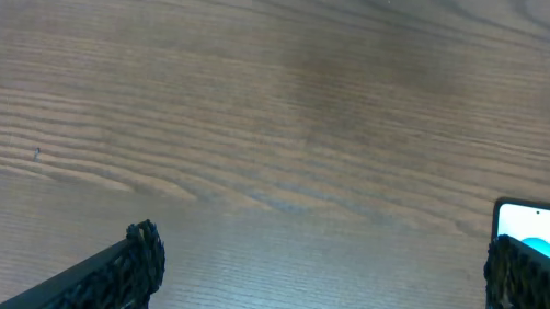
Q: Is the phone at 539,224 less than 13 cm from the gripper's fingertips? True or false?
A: false
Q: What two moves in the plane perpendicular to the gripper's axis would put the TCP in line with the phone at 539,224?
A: right 19.7 cm, then down 14.5 cm
